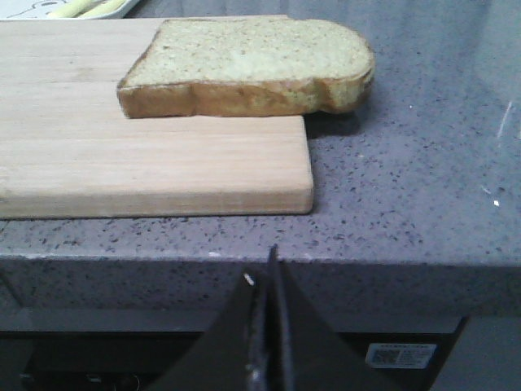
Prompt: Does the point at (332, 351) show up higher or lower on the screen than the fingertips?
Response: lower

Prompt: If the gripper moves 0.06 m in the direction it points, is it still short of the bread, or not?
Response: yes

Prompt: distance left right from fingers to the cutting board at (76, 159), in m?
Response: left by 0.092 m

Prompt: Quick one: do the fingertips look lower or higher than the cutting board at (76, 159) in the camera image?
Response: lower

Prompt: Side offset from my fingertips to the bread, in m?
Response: left by 0.003 m

